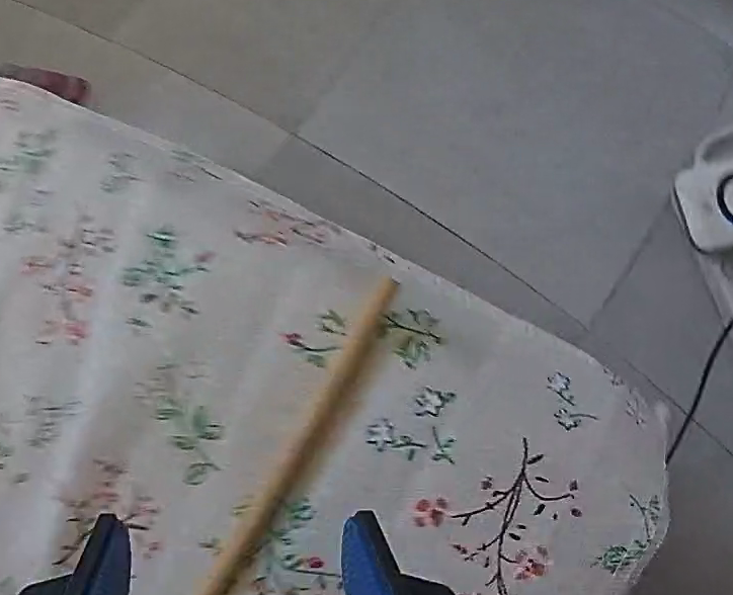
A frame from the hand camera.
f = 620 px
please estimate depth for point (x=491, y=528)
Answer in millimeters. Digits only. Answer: 182
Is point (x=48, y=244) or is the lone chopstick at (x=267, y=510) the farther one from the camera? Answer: point (x=48, y=244)
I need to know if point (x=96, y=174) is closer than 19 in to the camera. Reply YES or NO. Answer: YES.
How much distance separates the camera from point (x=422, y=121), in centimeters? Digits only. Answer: 52.0
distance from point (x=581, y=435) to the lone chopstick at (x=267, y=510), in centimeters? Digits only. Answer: 10.8
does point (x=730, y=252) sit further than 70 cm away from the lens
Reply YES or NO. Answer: NO.
